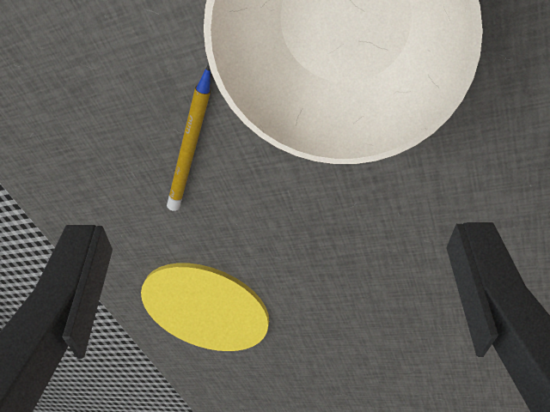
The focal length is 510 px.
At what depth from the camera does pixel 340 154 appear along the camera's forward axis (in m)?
0.231

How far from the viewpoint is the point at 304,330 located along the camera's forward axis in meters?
0.382

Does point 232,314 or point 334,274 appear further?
point 232,314

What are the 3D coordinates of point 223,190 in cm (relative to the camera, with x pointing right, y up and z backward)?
(-3.2, 0.9, -30.7)

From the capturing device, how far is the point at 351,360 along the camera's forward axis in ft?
1.297

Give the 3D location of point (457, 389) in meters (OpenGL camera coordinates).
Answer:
(0.140, -0.141, -0.389)

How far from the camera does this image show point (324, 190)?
28.9 centimetres

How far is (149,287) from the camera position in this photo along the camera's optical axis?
38.4cm

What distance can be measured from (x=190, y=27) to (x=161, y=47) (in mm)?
20

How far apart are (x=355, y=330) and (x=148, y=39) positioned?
242mm

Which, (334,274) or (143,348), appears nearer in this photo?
(334,274)

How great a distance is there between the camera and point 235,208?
1.030ft

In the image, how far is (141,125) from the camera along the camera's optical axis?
0.944 feet

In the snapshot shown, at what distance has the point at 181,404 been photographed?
199.8cm

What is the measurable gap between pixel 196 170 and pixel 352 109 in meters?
0.107

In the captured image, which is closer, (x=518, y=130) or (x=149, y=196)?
(x=518, y=130)

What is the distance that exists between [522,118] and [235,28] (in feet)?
0.453
